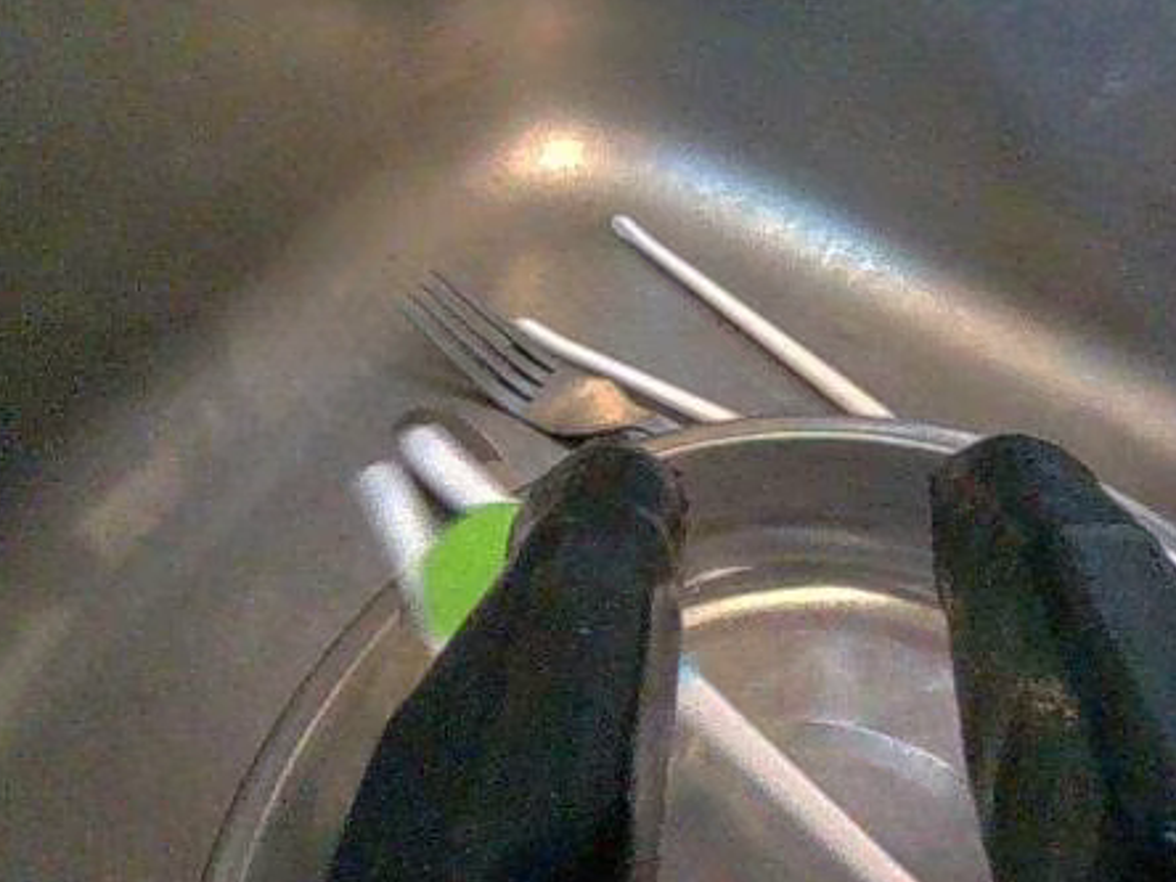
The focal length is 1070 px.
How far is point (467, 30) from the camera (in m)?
0.26
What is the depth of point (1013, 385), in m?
0.30
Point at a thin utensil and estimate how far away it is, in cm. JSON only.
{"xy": [570, 403], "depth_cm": 27.5}
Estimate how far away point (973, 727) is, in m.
0.09
